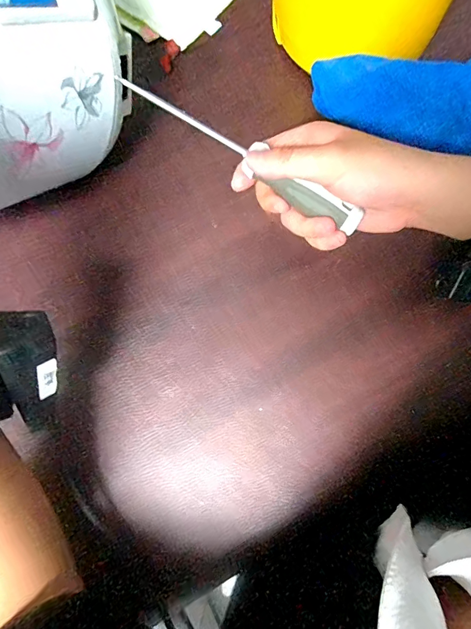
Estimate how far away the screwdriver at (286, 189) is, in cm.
26.2
